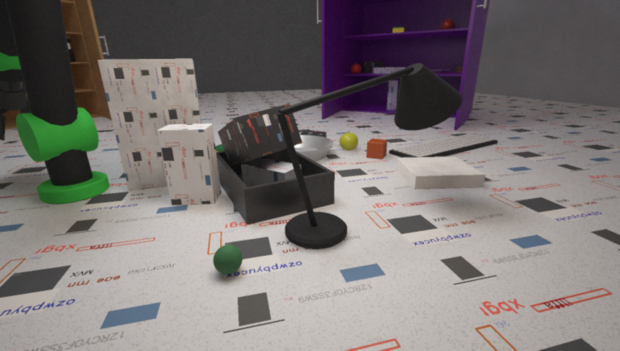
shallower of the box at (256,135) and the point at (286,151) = box at (256,135)
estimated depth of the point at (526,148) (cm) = 109
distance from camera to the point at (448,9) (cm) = 184
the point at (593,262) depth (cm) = 47
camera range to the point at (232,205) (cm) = 68
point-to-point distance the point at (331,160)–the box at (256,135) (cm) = 39
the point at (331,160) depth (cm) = 99
